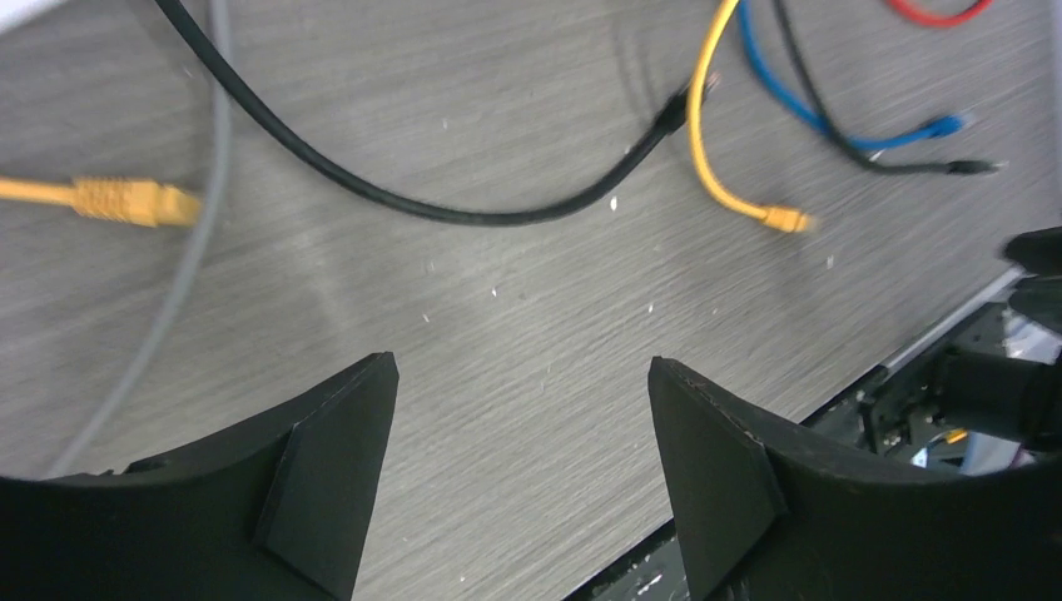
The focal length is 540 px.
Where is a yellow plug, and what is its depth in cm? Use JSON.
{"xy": [130, 200], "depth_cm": 17.9}
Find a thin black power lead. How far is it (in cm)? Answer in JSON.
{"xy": [957, 168], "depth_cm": 42.1}
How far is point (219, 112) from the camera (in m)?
0.197
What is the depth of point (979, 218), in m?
0.460
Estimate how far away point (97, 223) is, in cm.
18.4
